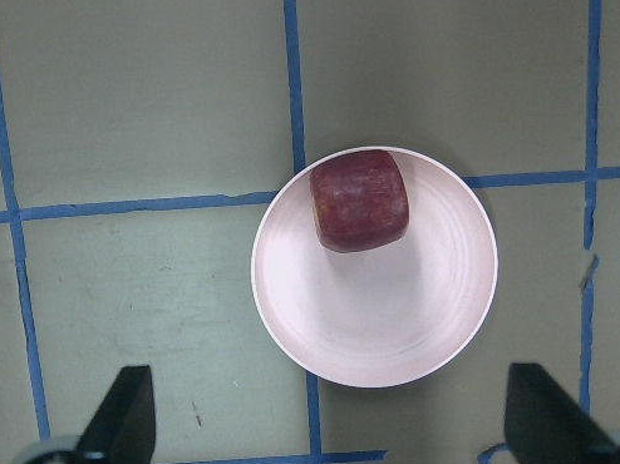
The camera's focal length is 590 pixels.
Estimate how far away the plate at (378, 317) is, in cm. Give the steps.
Real span ~ 19.7 cm
Opposite edges: (251, 266), (497, 266)
Span in the image = 497 - 251 = 246 px
Distance = focal length * real span / span in the image = 590 * 19.7 / 246 = 47.2 cm
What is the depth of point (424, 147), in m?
0.479
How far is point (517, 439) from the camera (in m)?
0.138
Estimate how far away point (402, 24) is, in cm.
46.2
